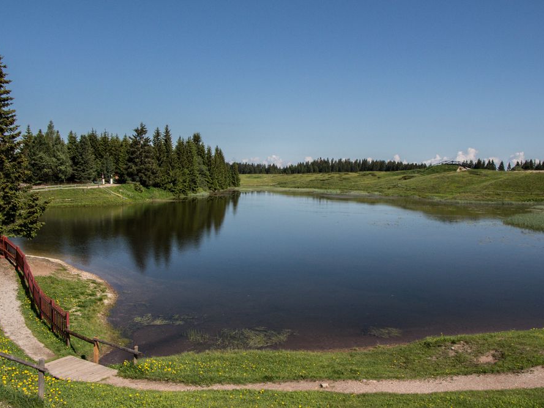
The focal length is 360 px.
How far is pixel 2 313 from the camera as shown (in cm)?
1970

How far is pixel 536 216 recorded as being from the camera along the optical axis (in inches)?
2752

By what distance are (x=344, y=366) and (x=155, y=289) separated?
18.2 meters

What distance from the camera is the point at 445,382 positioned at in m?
14.6

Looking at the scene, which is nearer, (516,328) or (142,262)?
(516,328)

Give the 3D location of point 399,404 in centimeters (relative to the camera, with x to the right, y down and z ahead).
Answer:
(439, 689, 1231)

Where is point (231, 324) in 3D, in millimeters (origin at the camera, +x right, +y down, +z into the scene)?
(-2576, 7691, 22875)

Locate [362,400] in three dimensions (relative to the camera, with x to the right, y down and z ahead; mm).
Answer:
(3227, 7004, 12785)

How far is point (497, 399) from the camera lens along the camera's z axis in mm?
12437

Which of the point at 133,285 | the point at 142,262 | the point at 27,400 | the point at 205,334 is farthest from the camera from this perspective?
the point at 142,262

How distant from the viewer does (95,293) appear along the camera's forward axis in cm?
2635

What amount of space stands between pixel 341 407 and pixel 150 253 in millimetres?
32271

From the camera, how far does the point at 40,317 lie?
20275mm

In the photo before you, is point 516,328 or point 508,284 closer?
point 516,328

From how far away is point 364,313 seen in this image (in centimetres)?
2509

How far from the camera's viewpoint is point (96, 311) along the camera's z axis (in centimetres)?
2376

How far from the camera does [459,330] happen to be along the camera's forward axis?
74.2 feet

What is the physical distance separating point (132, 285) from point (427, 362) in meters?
23.1

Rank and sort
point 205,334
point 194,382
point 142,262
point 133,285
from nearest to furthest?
point 194,382
point 205,334
point 133,285
point 142,262

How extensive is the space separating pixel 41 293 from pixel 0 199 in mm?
11911

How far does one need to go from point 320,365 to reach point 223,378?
443cm

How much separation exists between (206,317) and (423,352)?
13375 millimetres
